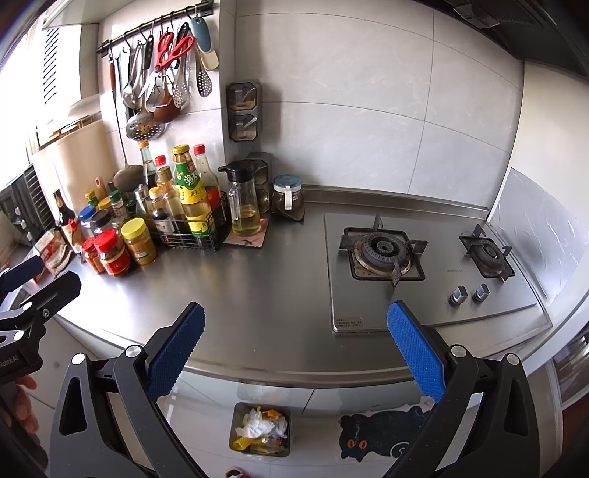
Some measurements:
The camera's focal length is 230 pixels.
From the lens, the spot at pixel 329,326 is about 41.0 cm away.
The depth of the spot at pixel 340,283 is 48.0 cm.
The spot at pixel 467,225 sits 69.6 cm from the camera.
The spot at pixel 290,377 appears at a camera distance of 33.0 cm.
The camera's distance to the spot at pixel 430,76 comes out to 46.3 cm.
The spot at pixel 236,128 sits 55.3 cm from the camera.
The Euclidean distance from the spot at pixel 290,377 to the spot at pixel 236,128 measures 60.0 cm.
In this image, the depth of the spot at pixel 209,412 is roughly 82.7 cm.
